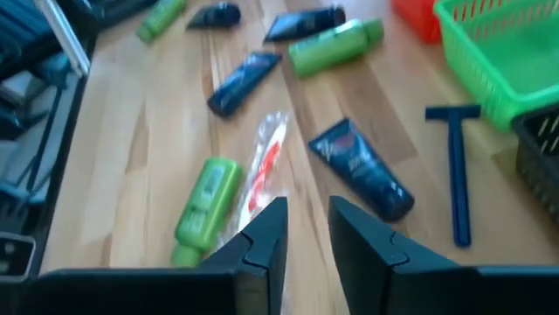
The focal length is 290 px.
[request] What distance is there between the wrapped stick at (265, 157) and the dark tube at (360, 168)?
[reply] 8.9 cm.
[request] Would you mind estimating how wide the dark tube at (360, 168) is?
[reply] 3.4 cm.
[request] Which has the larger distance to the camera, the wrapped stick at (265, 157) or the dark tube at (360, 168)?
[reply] The wrapped stick.
